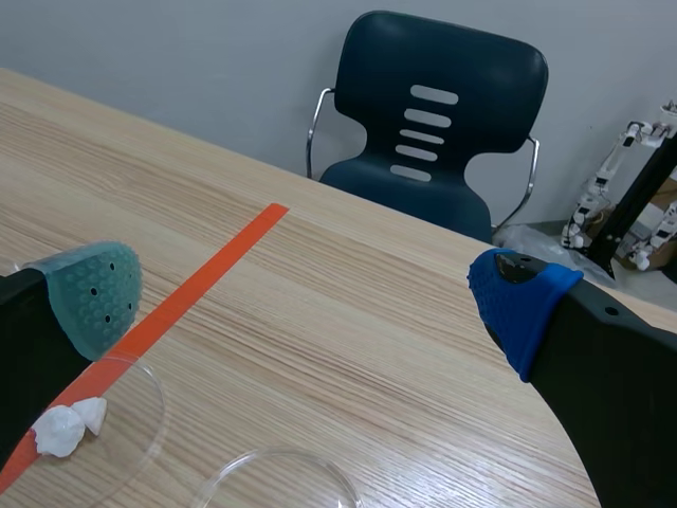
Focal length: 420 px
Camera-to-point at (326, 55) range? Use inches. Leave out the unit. 39.5
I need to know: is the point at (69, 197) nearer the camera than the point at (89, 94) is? Yep
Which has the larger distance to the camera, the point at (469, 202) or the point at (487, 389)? point at (469, 202)
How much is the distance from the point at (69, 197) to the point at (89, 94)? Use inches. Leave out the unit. 30.3
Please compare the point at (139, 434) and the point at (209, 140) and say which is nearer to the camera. point at (139, 434)
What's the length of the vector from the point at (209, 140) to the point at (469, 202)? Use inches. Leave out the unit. 27.8
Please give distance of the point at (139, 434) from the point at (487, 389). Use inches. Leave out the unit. 8.9
